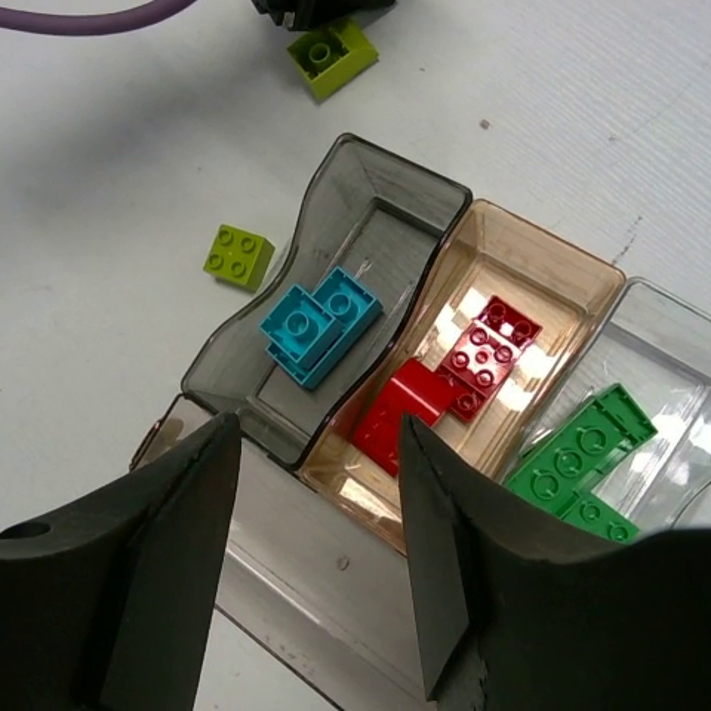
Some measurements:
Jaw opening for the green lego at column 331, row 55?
4.5 cm wide.

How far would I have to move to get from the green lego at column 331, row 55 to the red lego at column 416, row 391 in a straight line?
It's about 22.1 cm.

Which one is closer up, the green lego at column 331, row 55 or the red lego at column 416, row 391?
the red lego

